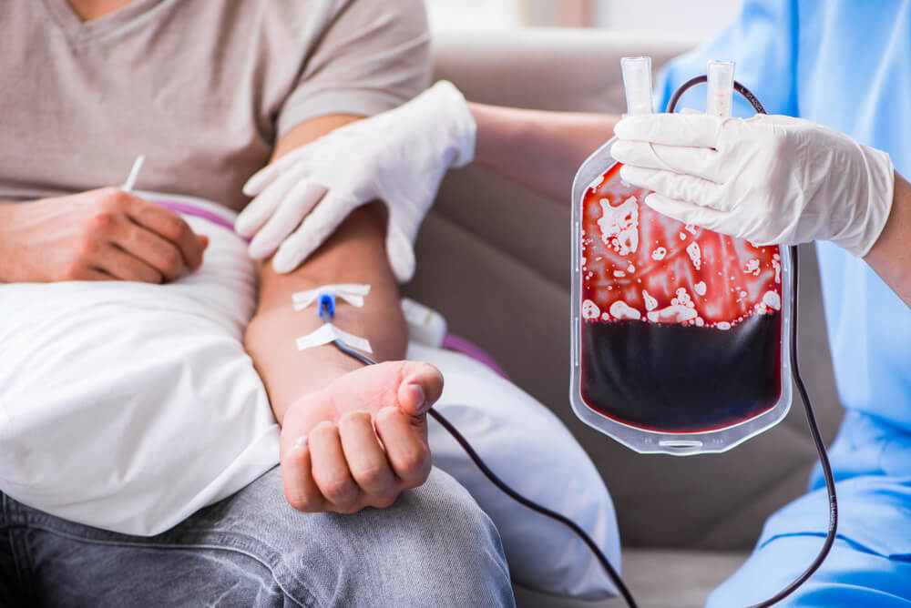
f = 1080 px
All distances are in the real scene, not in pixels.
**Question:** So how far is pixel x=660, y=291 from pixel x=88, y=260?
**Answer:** 36.4 cm.

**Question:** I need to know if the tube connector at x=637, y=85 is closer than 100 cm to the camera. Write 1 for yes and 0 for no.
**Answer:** 1

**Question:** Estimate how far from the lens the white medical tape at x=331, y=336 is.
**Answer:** 68.2 cm.

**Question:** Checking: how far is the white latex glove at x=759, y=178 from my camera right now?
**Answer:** 59.0 cm.

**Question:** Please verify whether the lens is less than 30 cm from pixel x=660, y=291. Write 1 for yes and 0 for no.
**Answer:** 0

